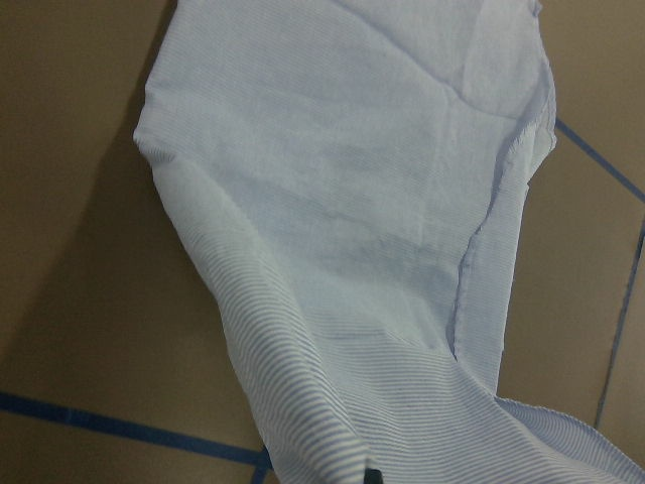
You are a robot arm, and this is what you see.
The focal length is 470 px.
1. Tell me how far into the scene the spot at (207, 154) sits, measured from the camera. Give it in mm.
300 millimetres
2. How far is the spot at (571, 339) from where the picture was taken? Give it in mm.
518 millimetres
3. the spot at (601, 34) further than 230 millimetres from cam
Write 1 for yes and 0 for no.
1
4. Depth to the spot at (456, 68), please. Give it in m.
0.404 metres
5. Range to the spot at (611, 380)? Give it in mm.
555 millimetres
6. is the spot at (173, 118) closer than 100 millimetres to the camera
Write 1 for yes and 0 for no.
0
